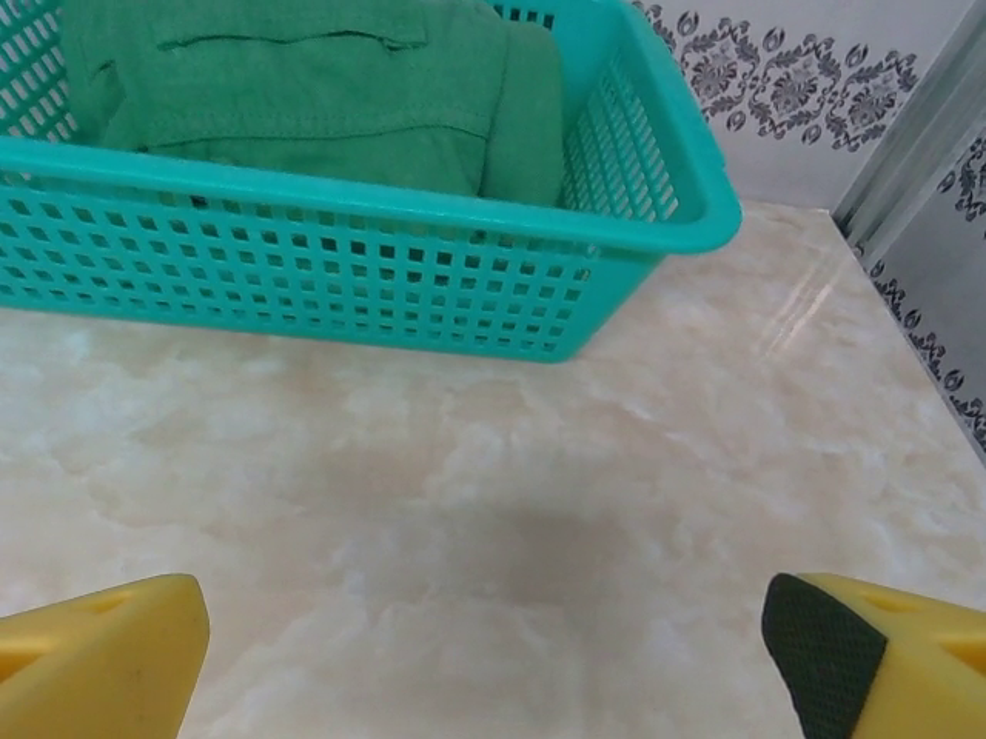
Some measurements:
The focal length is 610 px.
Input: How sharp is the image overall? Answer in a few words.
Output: Slightly soft and grainy.
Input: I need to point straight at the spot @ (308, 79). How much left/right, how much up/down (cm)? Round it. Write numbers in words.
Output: Left by nine centimetres; up by eight centimetres.
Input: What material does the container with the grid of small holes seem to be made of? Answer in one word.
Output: Plastic
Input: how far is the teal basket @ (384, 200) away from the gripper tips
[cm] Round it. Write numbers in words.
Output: Fourteen centimetres.
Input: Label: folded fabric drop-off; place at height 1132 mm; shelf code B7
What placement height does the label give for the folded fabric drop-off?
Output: The label gives a placement height of 1132 mm.
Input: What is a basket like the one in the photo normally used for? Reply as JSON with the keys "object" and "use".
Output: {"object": "basket", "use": "holding or carrying items such as clothes"}
